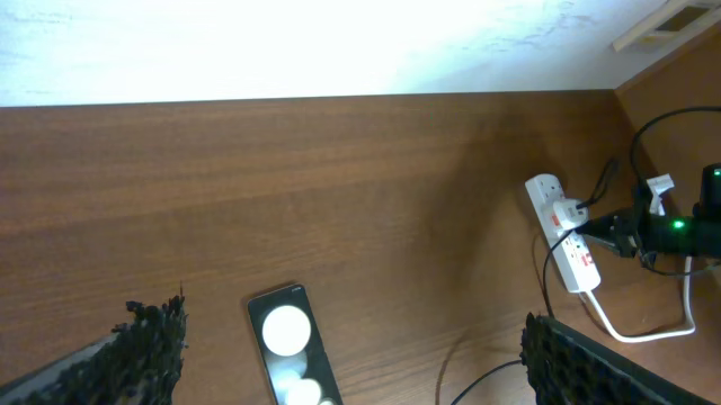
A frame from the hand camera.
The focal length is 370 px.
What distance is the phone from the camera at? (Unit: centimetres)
42.1
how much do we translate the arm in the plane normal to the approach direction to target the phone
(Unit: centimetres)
left by 7.2 and down by 28.8
